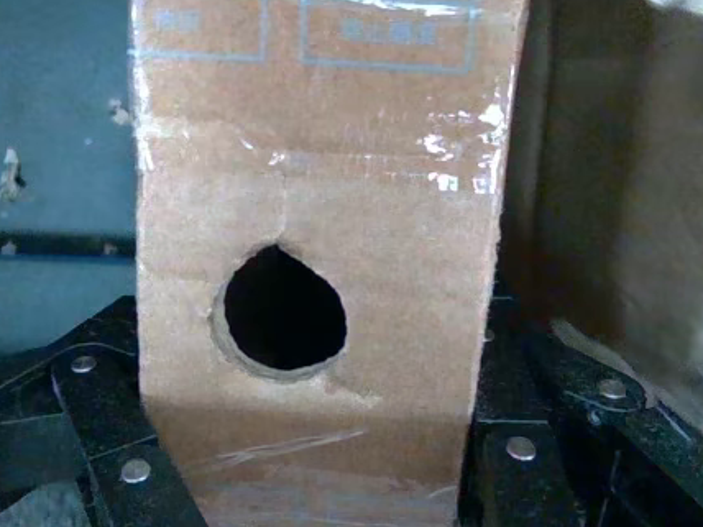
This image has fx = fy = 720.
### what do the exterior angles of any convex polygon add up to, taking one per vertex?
They always add up to 360 degrees.

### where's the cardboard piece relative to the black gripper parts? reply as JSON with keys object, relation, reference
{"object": "cardboard piece", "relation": "between", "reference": "black gripper parts"}

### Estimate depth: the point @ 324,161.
91 millimeters

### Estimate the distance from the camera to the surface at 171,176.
92 millimeters

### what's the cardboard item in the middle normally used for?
packing or shipping things

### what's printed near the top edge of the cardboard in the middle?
faint blue rectangular outlines

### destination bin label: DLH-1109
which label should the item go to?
DLH-1109

